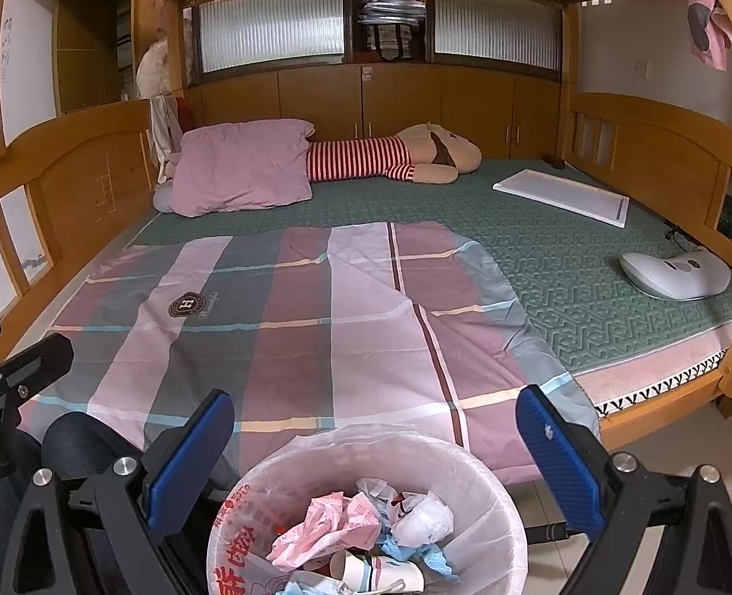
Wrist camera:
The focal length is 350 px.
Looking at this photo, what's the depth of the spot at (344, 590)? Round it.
About 0.26 m.
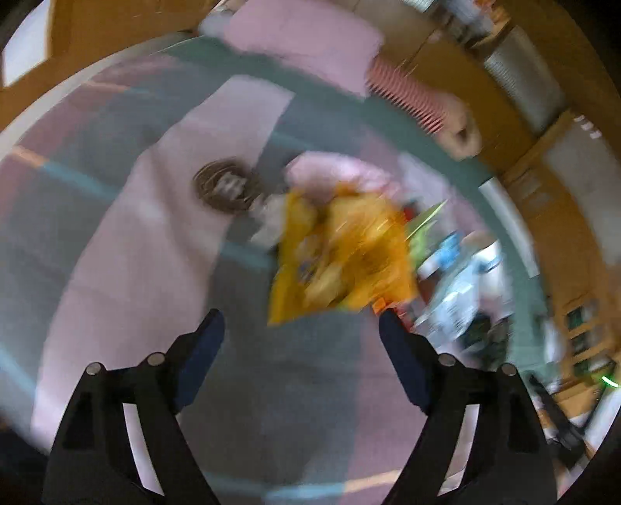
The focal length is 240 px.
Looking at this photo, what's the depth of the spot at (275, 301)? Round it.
About 0.19 m.
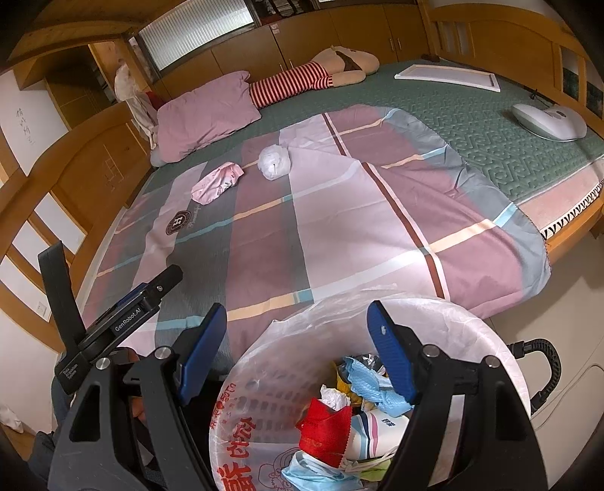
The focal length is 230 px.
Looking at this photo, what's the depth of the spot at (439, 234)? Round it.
About 0.26 m.
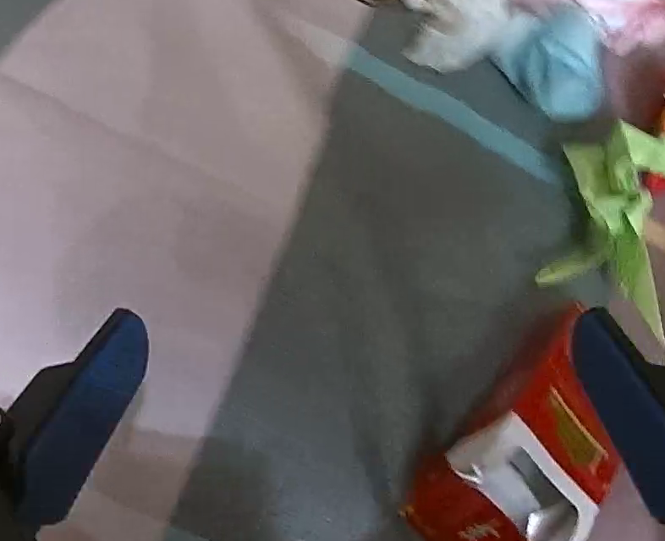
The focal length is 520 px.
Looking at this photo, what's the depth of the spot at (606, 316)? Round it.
About 0.10 m.
